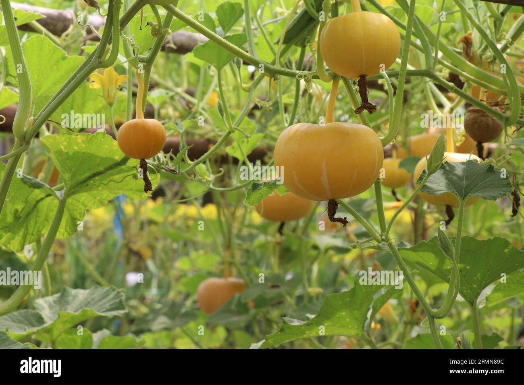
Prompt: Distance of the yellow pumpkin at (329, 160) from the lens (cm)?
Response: Roughly 96.6 cm

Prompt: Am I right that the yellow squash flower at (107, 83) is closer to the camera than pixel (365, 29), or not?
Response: No

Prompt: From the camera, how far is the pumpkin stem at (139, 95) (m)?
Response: Roughly 1.062 m

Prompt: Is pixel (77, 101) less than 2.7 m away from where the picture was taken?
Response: Yes

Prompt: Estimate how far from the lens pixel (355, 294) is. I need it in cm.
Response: Roughly 136.7 cm

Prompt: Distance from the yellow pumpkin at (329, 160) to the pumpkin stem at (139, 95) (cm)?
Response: Roughly 28.0 cm

